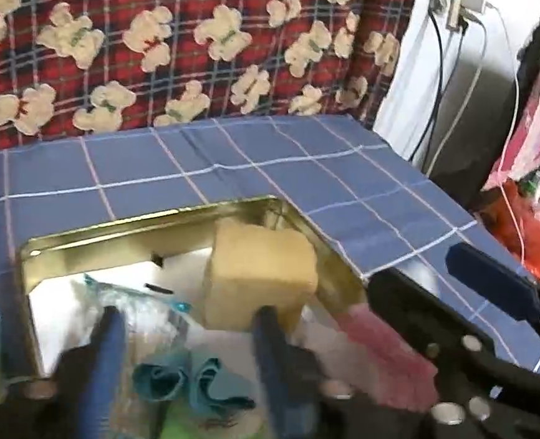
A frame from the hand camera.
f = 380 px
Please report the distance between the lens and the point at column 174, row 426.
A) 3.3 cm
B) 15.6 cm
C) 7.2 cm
B)
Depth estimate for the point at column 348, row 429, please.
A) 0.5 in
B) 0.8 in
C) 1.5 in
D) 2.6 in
D)
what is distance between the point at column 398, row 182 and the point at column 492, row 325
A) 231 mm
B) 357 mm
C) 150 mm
A)
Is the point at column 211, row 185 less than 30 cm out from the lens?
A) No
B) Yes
A)
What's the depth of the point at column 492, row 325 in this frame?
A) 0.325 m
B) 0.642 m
A)
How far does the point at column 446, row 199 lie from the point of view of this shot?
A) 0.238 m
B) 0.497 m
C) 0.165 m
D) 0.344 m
B)
